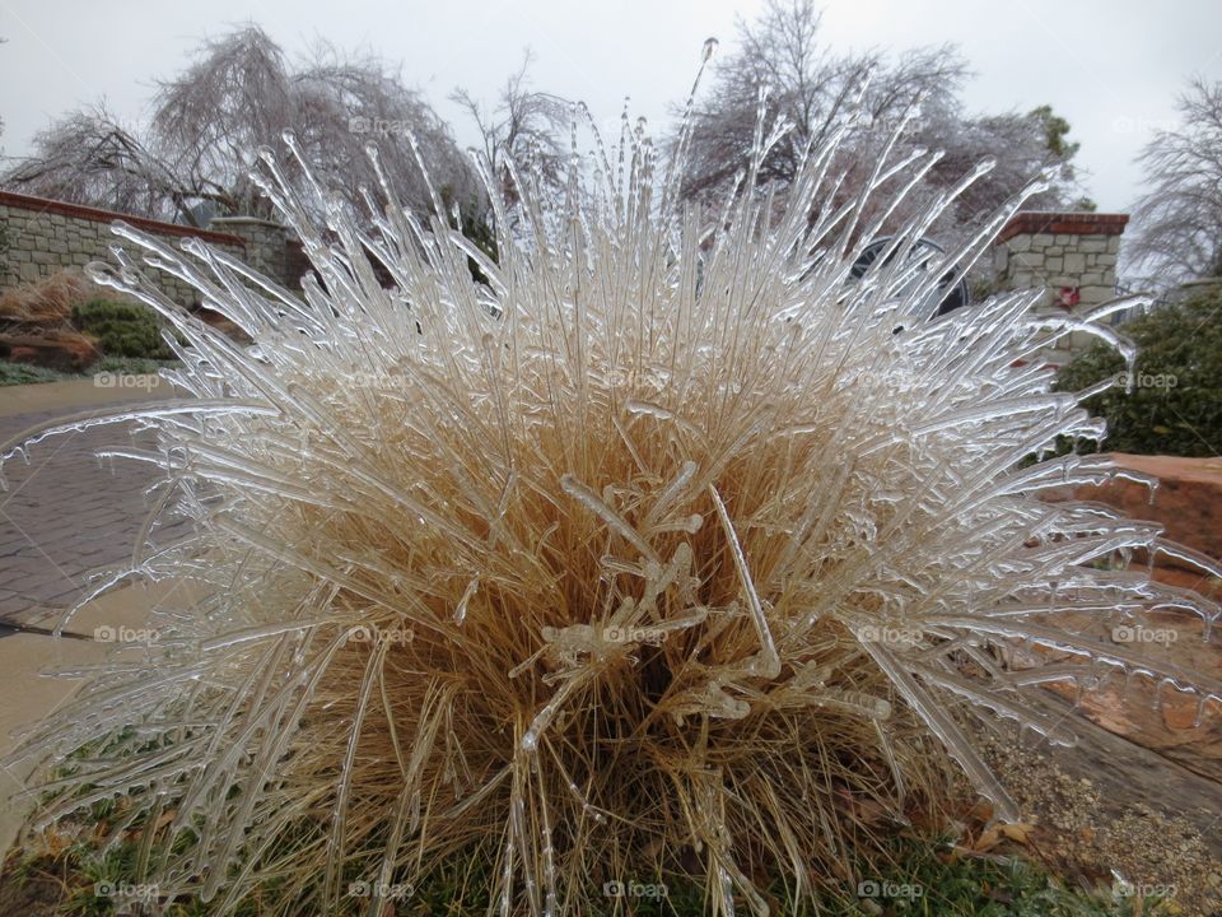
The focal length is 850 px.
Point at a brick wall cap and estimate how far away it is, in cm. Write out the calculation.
Pixel: (1063, 223)
Opposite edges: (998, 233), (1128, 220)
Span in pixels = sqrt((1128 - 998)^2 + (233 - 220)^2) = 131 px
Physical span: about 76.4 cm
Depth = focal length * physical span / span in pixels = 850 * 76.4 / 131 = 495.7 cm
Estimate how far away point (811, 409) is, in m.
1.441
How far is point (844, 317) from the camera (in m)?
1.432
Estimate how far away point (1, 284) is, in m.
5.542
